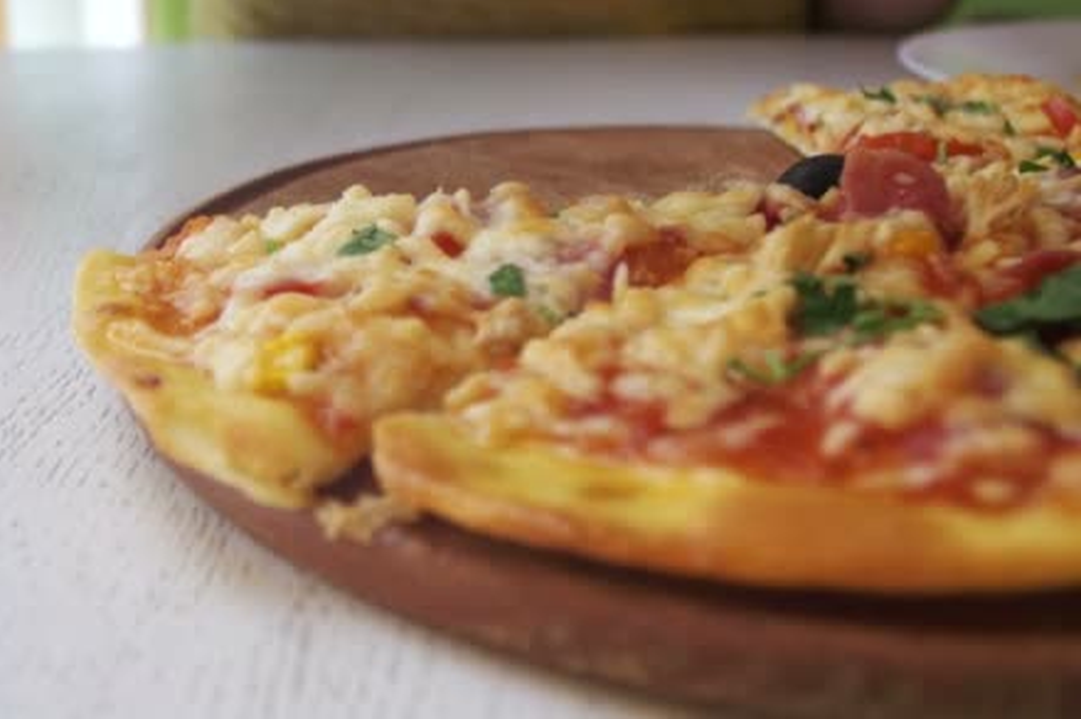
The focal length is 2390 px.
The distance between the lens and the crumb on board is 0.392 meters.
